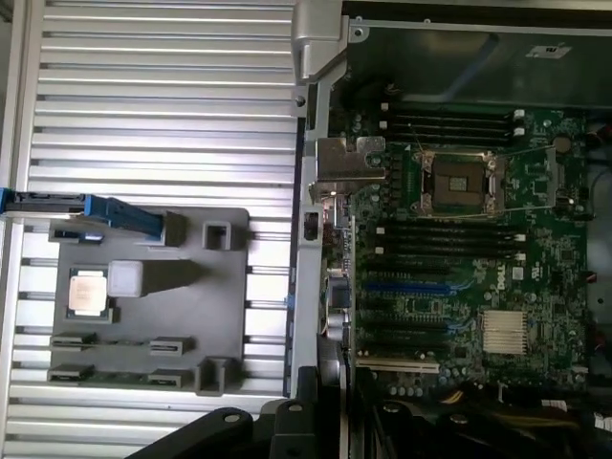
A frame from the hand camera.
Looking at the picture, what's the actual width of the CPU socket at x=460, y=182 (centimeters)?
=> Close to 8.6 cm.
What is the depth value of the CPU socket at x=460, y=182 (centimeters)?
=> 41.3 cm, roughly.
